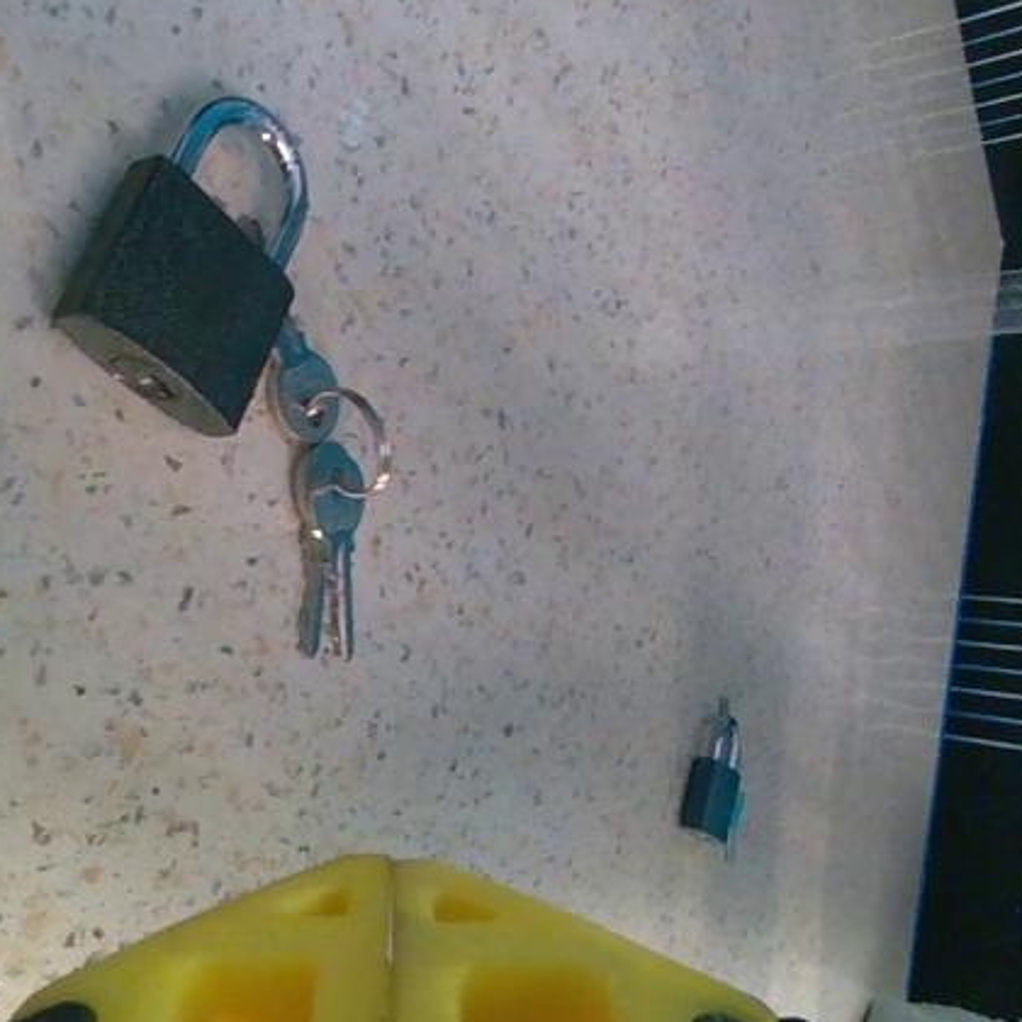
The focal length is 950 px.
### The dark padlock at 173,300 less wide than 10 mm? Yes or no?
no

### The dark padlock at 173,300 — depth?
13.5 cm from the camera.

